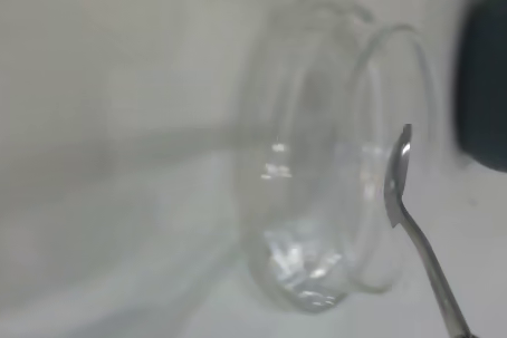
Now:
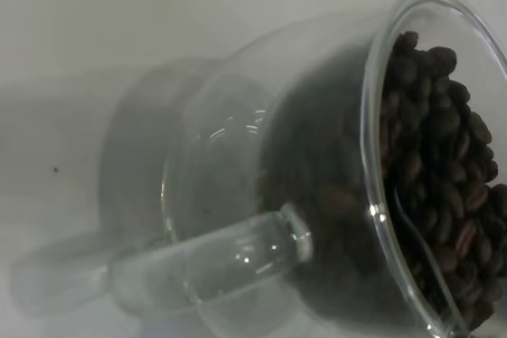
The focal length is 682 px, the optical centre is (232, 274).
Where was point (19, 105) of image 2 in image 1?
out of view
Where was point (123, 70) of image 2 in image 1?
out of view
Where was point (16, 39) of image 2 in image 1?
out of view
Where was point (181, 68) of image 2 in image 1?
out of view
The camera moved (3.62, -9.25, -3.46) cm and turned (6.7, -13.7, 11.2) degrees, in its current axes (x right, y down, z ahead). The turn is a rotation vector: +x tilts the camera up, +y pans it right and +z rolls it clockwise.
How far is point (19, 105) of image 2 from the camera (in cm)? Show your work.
Same point in image 1: out of view, so can't triangulate
Depth ≈ 17.3 cm
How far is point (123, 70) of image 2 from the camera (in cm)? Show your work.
Same point in image 1: out of view, so can't triangulate
Depth ≈ 19.7 cm
